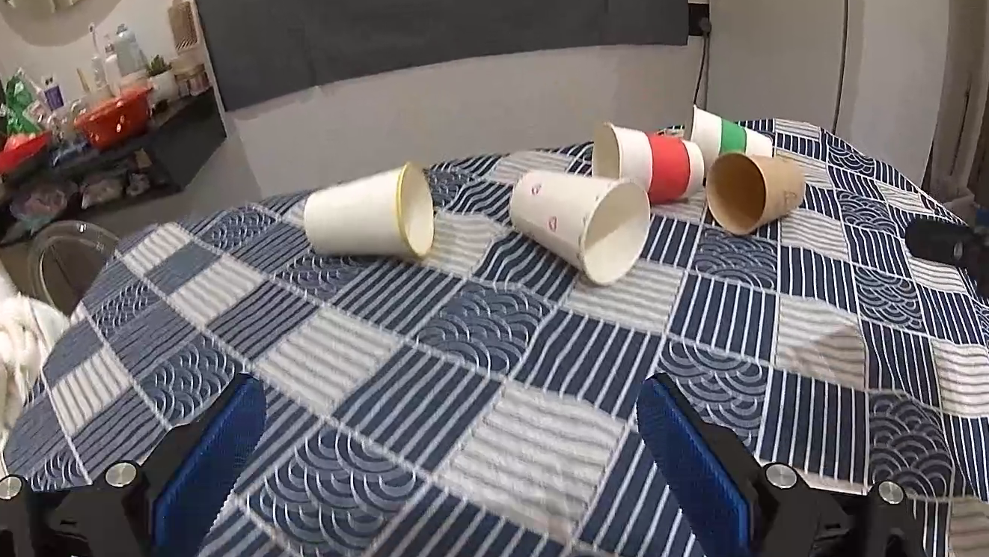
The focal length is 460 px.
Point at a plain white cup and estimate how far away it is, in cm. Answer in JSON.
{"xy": [369, 212], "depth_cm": 33.5}
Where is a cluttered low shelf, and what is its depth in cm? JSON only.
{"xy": [188, 138], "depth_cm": 82.1}
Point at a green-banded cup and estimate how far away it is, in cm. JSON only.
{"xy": [729, 136], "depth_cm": 37.5}
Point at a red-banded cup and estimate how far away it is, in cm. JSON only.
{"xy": [651, 162], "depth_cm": 35.6}
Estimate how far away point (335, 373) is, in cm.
27.5
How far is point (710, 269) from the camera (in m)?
0.309
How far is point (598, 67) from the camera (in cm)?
101.4
